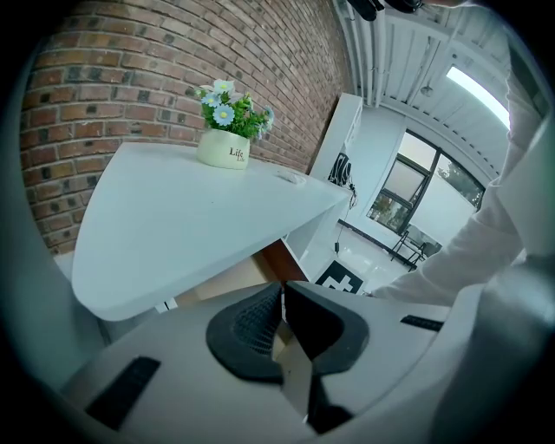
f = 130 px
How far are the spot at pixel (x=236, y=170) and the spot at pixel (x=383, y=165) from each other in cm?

288.3 cm.

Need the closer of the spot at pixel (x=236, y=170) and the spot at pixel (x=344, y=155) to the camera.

The spot at pixel (x=236, y=170).

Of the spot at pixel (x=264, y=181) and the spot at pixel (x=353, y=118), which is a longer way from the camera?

The spot at pixel (x=353, y=118).

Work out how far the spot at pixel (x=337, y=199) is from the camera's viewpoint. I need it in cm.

48.8 cm.

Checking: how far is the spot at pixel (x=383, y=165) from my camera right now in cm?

200.3 cm.

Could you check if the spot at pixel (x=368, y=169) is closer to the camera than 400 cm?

Yep.

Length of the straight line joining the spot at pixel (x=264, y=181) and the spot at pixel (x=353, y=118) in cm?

167.5 cm.

